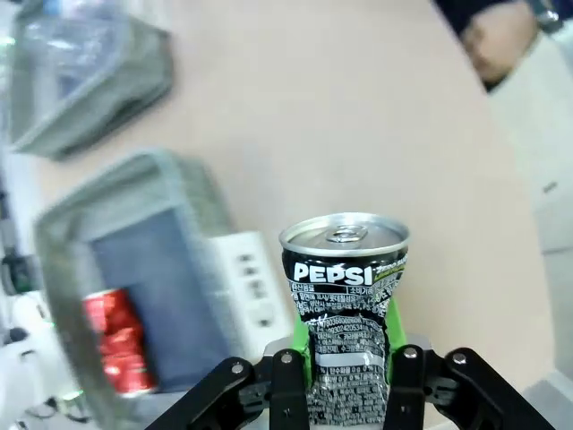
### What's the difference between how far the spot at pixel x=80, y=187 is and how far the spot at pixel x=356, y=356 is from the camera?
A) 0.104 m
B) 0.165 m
B

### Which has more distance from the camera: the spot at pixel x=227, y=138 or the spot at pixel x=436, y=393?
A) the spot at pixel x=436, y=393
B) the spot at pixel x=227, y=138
B

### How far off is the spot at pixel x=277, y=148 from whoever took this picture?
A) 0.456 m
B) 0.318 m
B

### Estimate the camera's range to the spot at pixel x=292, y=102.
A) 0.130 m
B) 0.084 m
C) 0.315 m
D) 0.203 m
C

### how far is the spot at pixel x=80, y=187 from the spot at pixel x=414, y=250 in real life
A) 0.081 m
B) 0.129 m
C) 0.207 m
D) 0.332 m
D

